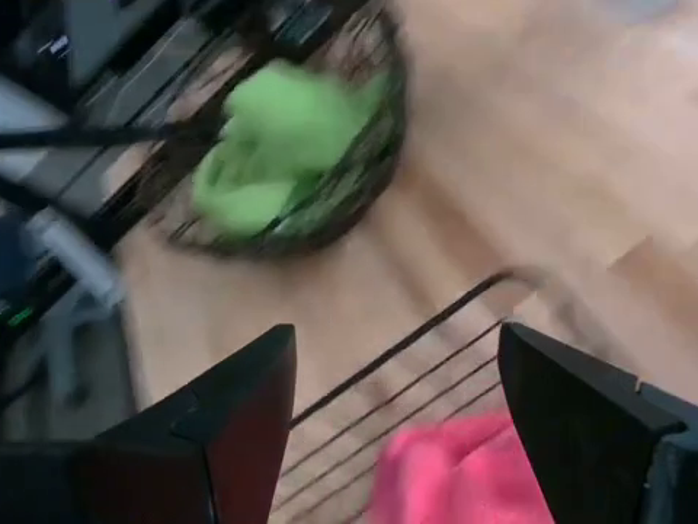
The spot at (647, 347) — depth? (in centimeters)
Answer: ~29.9 cm
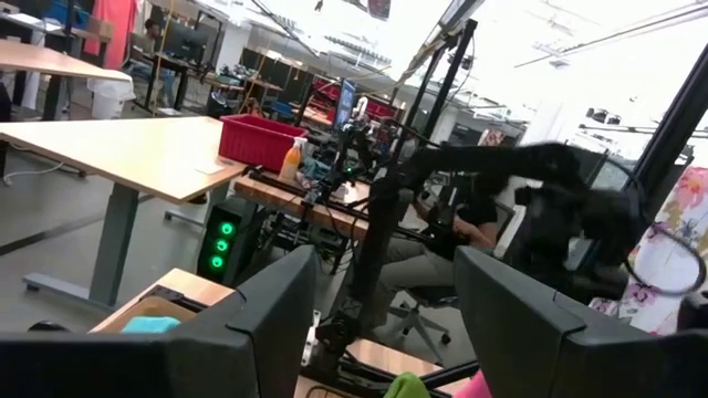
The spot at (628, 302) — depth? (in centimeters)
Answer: ~229.4 cm
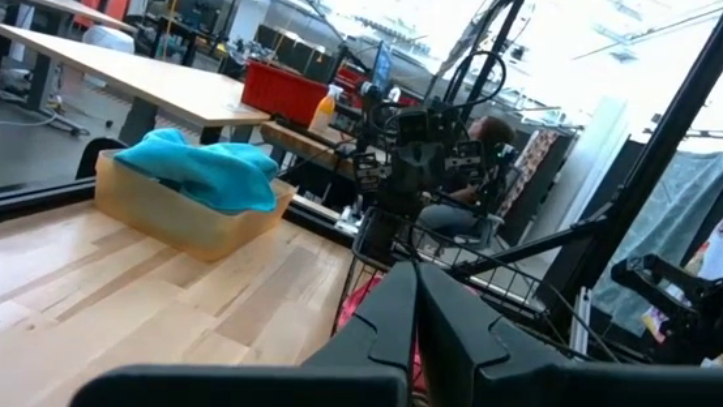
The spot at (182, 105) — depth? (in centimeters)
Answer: ~141.0 cm
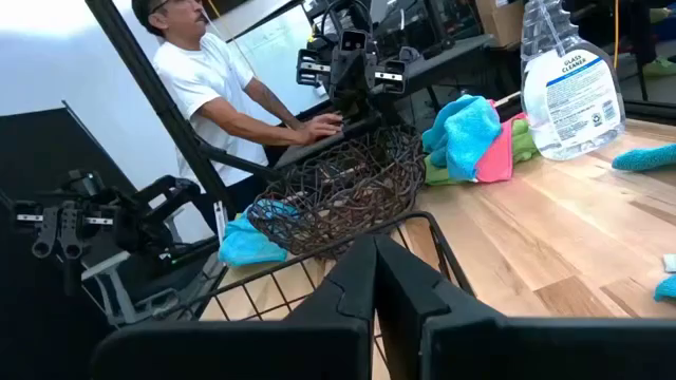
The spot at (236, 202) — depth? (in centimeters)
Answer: ~81.2 cm
